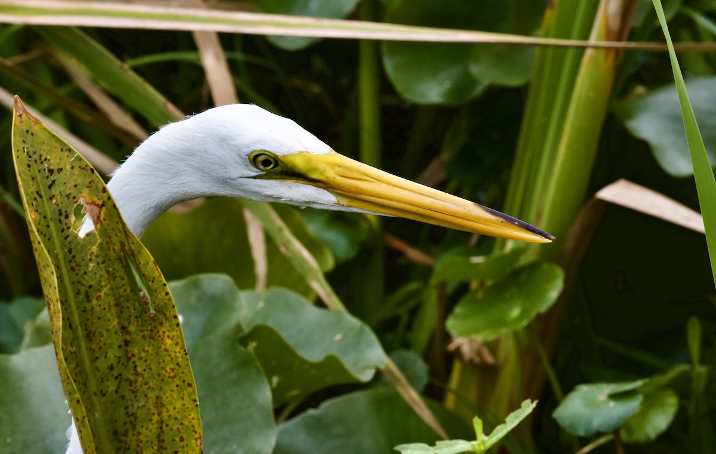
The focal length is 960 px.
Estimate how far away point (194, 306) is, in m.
0.503
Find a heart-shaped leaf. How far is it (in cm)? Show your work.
Location: (508, 303)
Edges: (450, 330), (562, 274)
Span in pixels = sqrt((562 - 450)^2 + (330 - 274)^2) = 125 px
True span ≈ 6.7 cm
Distance from the camera = focal length * true span / span in pixels = 960 * 6.7 / 125 = 51.5 cm
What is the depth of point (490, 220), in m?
0.368
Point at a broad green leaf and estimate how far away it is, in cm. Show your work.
Location: (104, 307)
Edges: (18, 98), (158, 450)
Span in pixels = sqrt((158 - 18)^2 + (450 - 98)^2) = 379 px
True span ≈ 12.9 cm
Distance from the camera = focal length * true span / span in pixels = 960 * 12.9 / 379 = 32.7 cm
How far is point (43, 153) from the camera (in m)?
0.317
